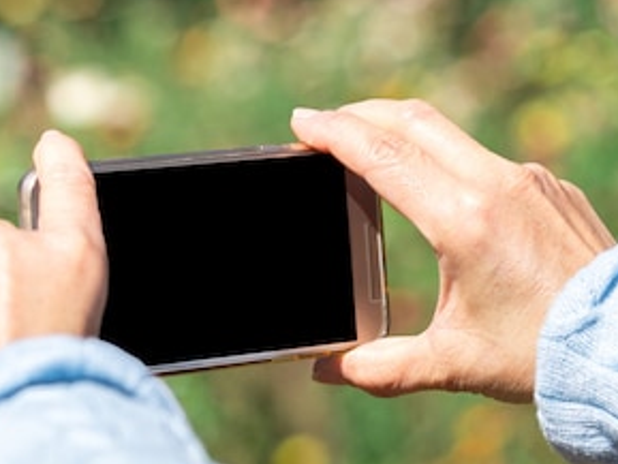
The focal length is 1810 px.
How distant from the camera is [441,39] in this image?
4.48 metres

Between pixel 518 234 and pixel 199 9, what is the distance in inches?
189

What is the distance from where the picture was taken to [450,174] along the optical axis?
1213 mm

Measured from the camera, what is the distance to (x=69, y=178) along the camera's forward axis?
991 millimetres

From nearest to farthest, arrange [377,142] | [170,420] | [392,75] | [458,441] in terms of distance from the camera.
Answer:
1. [170,420]
2. [377,142]
3. [458,441]
4. [392,75]

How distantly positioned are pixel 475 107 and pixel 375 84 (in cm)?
39

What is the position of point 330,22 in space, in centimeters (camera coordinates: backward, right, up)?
(-429, 5, 49)

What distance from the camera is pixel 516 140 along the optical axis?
3481 mm

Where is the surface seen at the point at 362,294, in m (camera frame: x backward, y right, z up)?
(-1.31, 0.04, -0.04)

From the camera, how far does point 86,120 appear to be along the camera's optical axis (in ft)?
9.54

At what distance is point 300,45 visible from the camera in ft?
13.8

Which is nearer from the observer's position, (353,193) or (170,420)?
(170,420)

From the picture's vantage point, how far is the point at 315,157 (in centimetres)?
127

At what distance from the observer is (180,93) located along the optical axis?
3937 millimetres

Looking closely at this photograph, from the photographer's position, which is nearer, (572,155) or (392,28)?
(572,155)

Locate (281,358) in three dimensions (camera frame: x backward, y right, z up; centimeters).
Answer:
(-125, -2, -9)

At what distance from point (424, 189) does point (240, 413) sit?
5.54 feet

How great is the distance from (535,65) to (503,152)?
45 centimetres

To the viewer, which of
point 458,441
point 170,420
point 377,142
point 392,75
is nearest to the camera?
point 170,420

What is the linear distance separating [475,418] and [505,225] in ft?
5.32

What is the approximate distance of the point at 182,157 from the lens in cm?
121

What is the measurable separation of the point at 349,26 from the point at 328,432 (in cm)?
158

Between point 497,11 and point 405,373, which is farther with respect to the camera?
point 497,11
